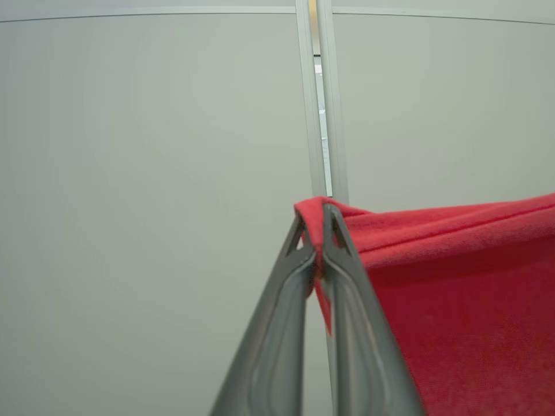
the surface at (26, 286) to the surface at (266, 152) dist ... 57.3 cm
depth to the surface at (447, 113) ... 64.5 cm
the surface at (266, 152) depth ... 64.6 cm
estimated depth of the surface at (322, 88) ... 65.0 cm
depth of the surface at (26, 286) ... 61.8 cm
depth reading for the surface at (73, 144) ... 63.8 cm
